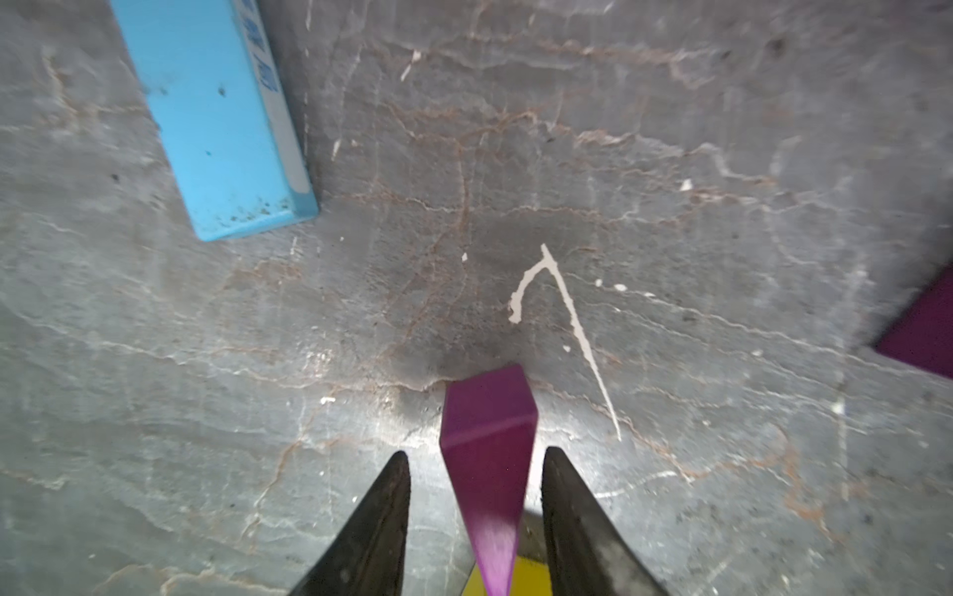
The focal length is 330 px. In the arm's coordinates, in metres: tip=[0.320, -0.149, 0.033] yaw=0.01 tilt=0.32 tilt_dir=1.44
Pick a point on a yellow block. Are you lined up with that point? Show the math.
Yellow block: pixel (531, 574)
Going straight down, the gripper lands at: (475, 472)
Error right in the picture ≈ 0.021 m
Error up in the picture ≈ -0.049 m
Picture right, in the arm's axes = (cos(yaw), sin(yaw)) = (cos(0.01), sin(0.01)) = (1.000, 0.010)
Picture up, in the arm's axes = (-sin(yaw), cos(yaw)) = (-0.010, 1.000)
Move = error right × picture right + error up × picture up = 0.021 × (1.000, 0.010) + (-0.049) × (-0.010, 1.000) = (0.021, -0.049) m
Target = tip + move = (0.320, -0.149) + (0.021, -0.049) = (0.341, -0.198) m
Length of the move = √(0.021² + (-0.049)²) = 0.053 m
Lined up (within 0.02 m)? 0.053 ≥ 0.02, so no
